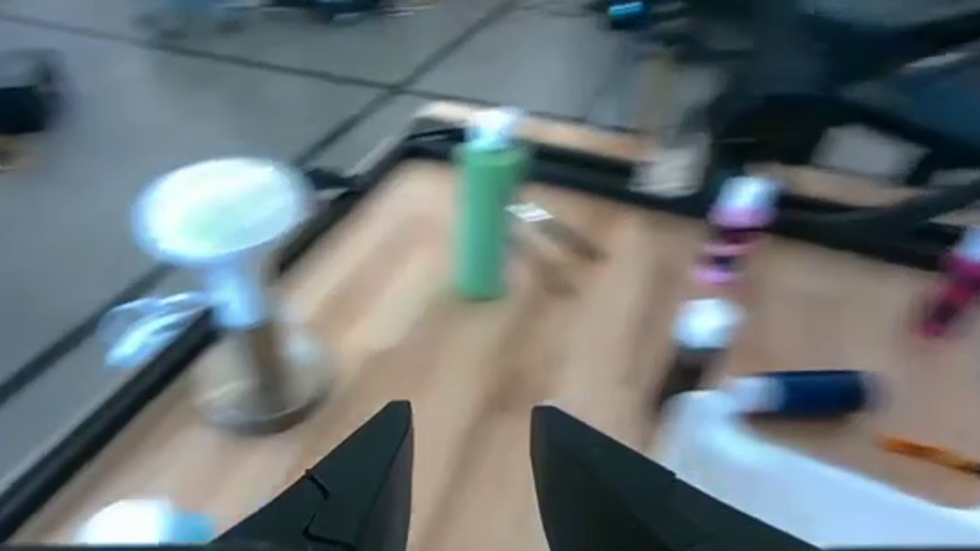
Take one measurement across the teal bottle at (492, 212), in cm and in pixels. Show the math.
Real size ≈ 16.3 cm
Opposite edges: (492, 109), (492, 298)
Size in pixels = 298 - 109 = 189 px
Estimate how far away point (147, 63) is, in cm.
318.9
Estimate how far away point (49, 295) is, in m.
1.80
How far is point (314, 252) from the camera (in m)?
0.58
